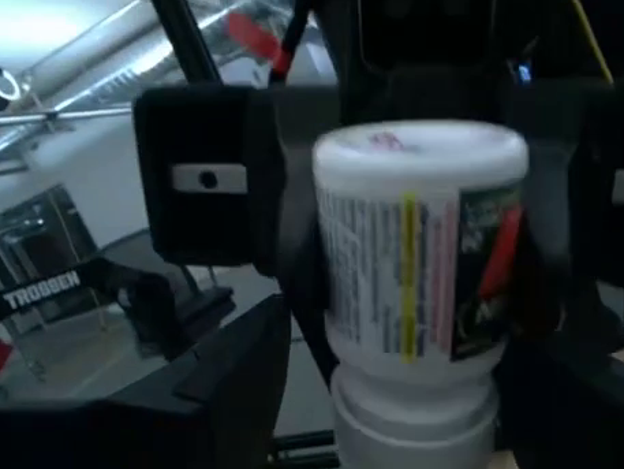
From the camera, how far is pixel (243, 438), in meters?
It's about 0.075 m away.

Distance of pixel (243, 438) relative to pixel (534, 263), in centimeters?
I'd say 5.8 cm.

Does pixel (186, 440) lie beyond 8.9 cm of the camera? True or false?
false

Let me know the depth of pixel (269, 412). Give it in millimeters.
90 mm or so.

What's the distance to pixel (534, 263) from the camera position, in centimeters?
That's 7.5 cm.

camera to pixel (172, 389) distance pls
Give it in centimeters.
Around 6.4 cm.

